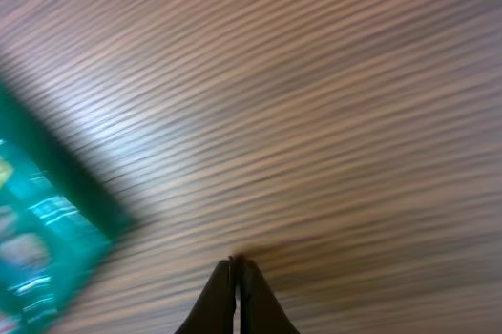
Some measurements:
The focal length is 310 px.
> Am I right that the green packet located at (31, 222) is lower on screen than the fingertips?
No.
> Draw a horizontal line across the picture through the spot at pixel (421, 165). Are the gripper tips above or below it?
In the picture, the gripper tips are below the spot at pixel (421, 165).
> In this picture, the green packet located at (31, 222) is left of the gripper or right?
Left for the green packet located at (31, 222).
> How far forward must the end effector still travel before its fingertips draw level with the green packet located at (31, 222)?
That'd be 0.6 in.
